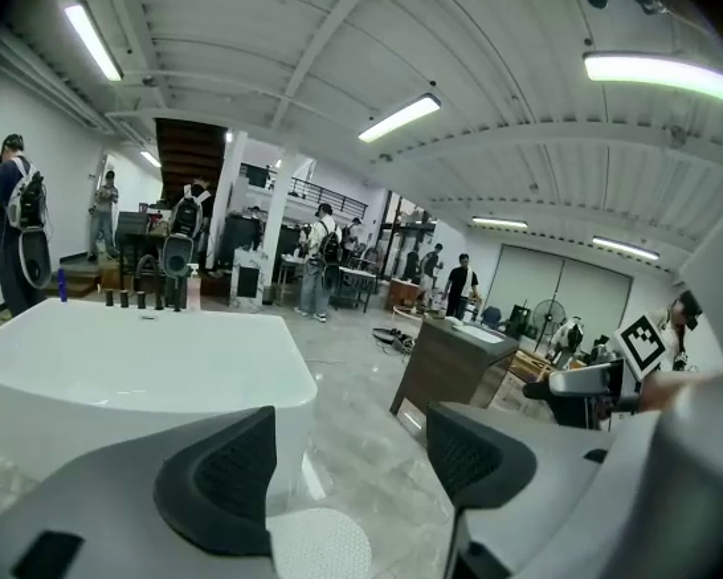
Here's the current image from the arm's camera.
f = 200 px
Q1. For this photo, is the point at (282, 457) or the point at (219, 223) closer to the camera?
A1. Pretty sure it's the point at (282, 457).

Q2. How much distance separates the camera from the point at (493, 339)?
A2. I'd estimate 113.3 centimeters.

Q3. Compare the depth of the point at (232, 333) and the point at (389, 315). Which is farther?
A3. The point at (389, 315), I'd say.

